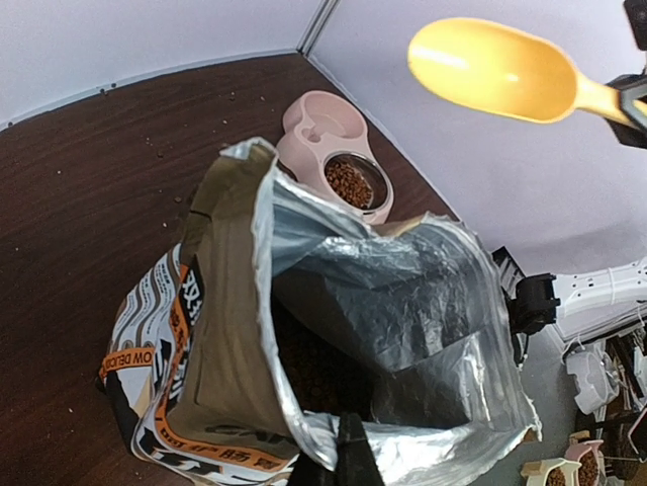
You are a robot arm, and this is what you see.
Is the surface at <107, 402> nearer than 5.9in to the camera or not?
no
Please report the distance between the lens and the surface at <477, 193>. Measure in inches. Use a full sentence.
The z-distance from the camera to the surface at <477, 193> is 27.9in.
I'd like the distance from the camera to the surface at <418, 92>. Measure in inches. Use a full sentence.
The surface at <418, 92> appears at a camera distance of 26.8in.
Is the surface at <132, 137> located more distant from the camera compared to the surface at <384, 15>?
no
Find the distance between the surface at <567, 170> and the camera. Measure in inches. Use a full sentence.
Looking through the camera, the surface at <567, 170> is about 21.8in away.
Looking at this photo, what's the depth of the surface at <596, 293>? Measure in inches. Use a full sentence.
Seen from the camera, the surface at <596, 293> lies at a depth of 16.5in.
Estimate the real-world distance between the surface at <567, 170> and the surface at <384, 15>. Measure in inches. Use a full sentence.
The actual distance between the surface at <567, 170> and the surface at <384, 15> is close to 20.1in.
